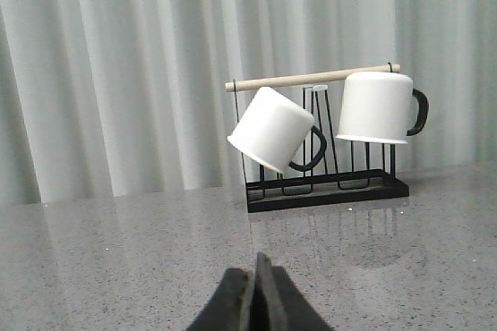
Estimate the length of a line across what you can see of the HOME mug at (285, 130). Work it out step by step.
True span ≈ 8.7 cm
Endpoints: (263, 165), (301, 107)
Apparent span = √((301 - 263)² + (165 - 107)²) = 69 px
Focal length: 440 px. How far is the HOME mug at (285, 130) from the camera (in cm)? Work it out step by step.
Depth = focal length × true span / apparent span = 440 × 8.7 / 69 = 55.5 cm
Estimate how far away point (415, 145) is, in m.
0.782
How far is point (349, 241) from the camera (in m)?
0.479
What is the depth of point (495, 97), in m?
0.761
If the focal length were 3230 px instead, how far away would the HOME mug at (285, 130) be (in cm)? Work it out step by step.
Depth = focal length × true span / apparent span = 3230 × 8.7 / 69 = 407.3 cm
